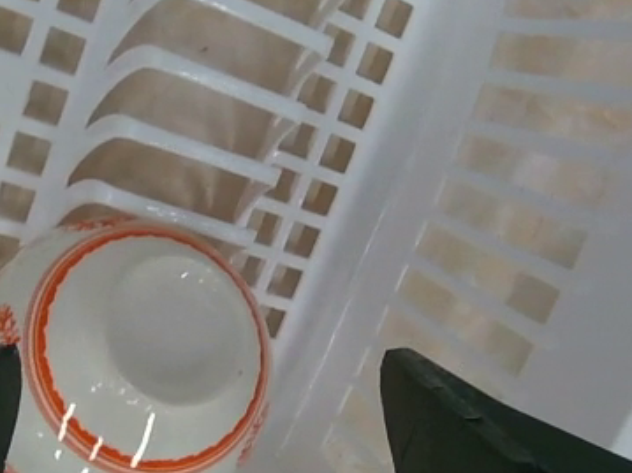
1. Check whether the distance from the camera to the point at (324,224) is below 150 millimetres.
no
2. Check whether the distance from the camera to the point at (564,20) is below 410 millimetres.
yes
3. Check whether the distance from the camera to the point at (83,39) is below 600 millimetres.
yes
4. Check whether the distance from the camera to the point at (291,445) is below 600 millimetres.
yes
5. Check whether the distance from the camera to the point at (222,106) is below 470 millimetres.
yes
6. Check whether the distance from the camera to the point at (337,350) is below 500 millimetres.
yes
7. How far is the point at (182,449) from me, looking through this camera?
204 millimetres, roughly.
